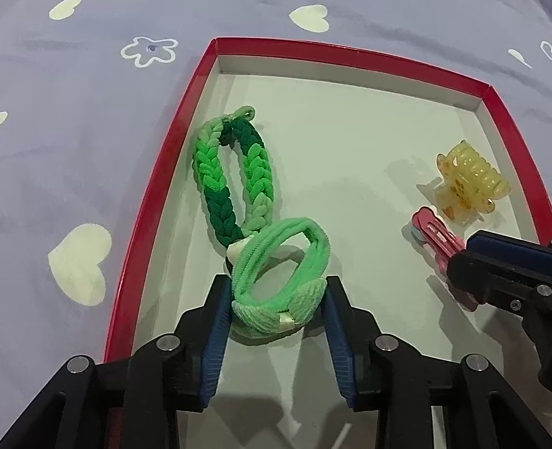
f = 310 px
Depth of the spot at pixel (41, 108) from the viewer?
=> 15.5 cm.
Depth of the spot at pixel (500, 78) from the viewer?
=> 21.5 cm.
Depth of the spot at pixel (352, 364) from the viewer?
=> 7.5 cm.
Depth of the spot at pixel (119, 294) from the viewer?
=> 9.9 cm.
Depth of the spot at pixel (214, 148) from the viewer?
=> 14.9 cm.
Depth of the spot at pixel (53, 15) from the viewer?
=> 19.0 cm.
